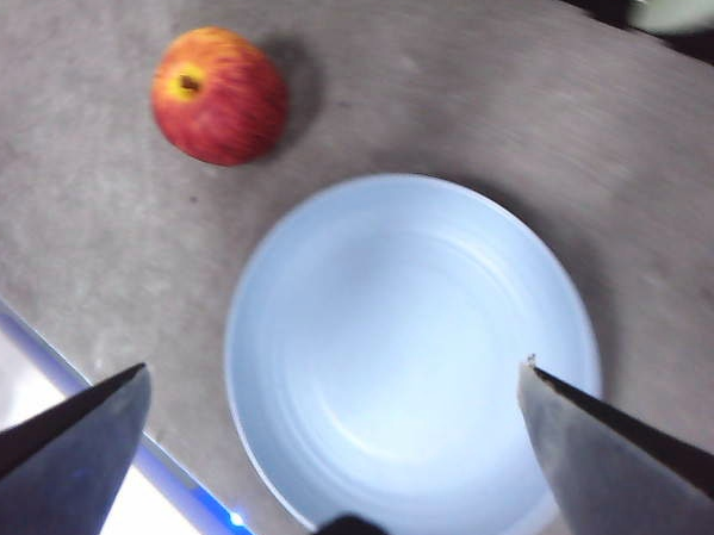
Work out how far the gripper fingertips are from the plate at (415, 364). Answer in mm. A rough figure will do. Answer: Around 179 mm.
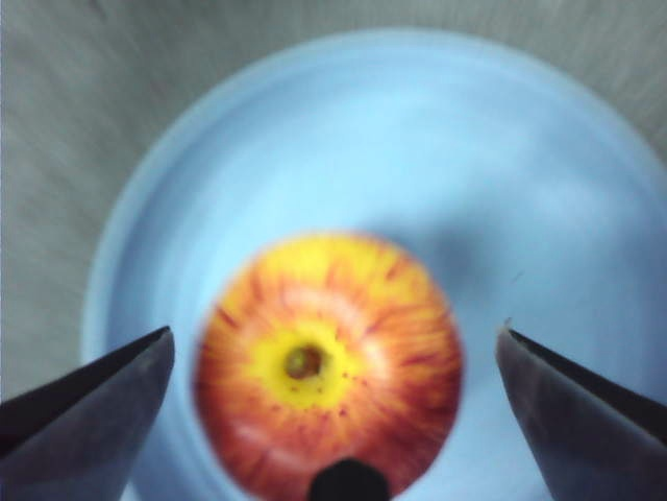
Work out how far the gripper fingertips are from the blue plate at (458, 147). Answer in mm. A rough figure will do. Answer: Around 91 mm.
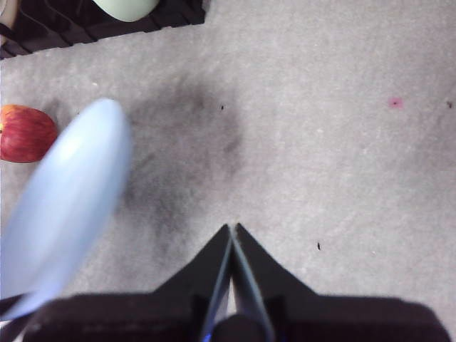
Work out how far the gripper fingertips are from the rack at (72, 24). Answer in mm. A rough figure will do. Answer: Around 403 mm.
